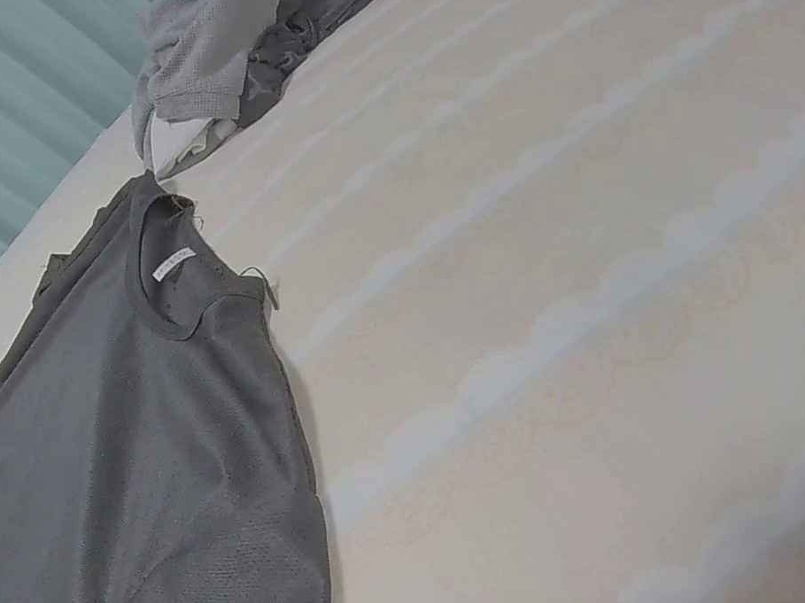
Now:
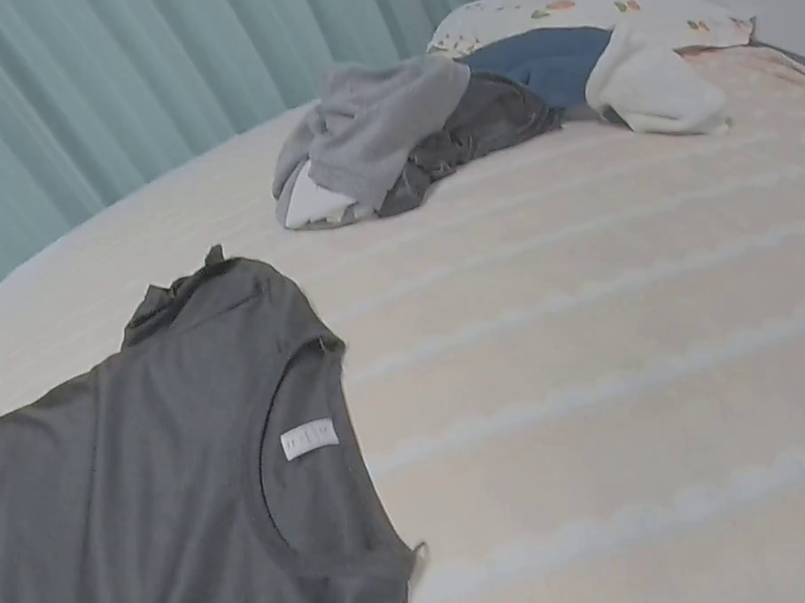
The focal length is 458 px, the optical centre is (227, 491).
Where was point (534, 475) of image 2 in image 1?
[482, 281]
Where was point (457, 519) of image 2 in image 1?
[408, 367]
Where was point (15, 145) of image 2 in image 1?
out of view
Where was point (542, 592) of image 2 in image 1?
[545, 408]
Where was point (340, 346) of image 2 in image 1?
[231, 254]
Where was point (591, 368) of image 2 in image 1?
[504, 153]
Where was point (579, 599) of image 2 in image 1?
[597, 397]
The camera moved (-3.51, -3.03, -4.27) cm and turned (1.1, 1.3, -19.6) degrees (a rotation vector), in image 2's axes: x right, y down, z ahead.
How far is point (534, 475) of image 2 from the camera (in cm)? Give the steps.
Same point in image 1: (482, 281)
Lens distortion: too large to triangulate
Estimated depth ≈ 18.8 cm
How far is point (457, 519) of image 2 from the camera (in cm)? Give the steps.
Same point in image 1: (408, 367)
Lens distortion: too large to triangulate
Estimated depth ≈ 19.8 cm
